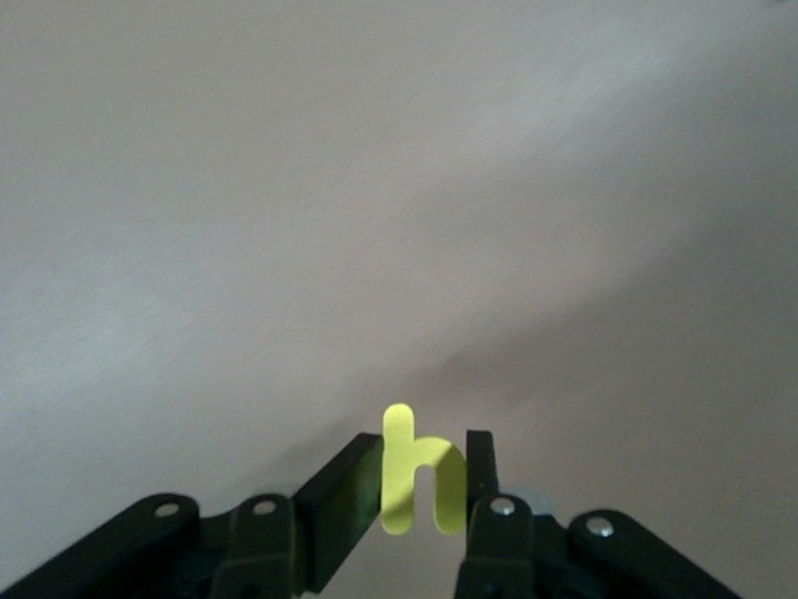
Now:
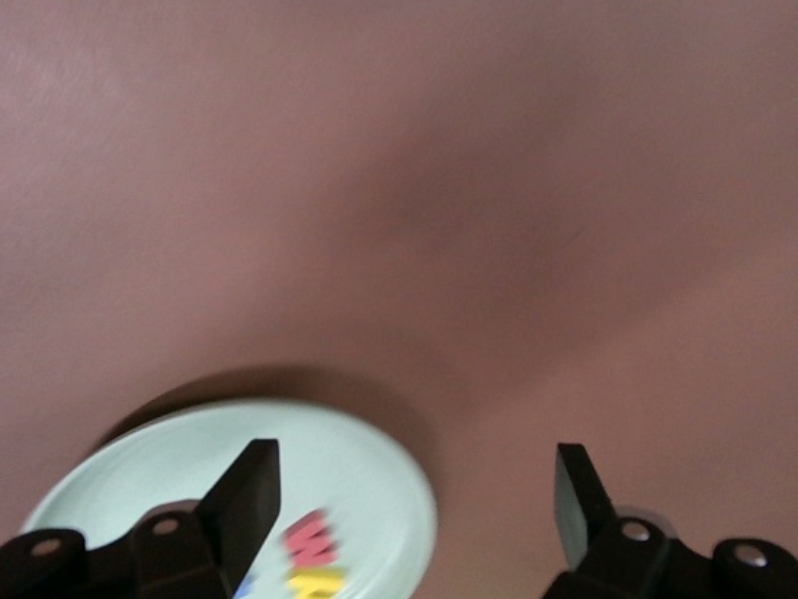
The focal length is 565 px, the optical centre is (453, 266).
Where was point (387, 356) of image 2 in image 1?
out of view
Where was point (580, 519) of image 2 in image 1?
on the gripper
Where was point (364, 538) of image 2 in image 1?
out of view
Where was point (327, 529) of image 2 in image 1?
out of view
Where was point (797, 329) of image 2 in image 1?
out of view
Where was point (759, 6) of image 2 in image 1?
[422, 387]
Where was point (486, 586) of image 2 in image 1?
out of view
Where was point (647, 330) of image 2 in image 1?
out of view
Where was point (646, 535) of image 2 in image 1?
on the gripper
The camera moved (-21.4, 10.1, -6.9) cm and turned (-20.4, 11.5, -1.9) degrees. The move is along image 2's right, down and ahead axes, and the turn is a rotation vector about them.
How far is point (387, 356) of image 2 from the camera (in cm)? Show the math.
In image 1: out of view, so can't triangulate
Depth by eye ≈ 29.5 cm
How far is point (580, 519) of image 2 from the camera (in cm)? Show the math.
In image 1: it moves with the camera, so can't triangulate
Depth by eye ≈ 12.2 cm
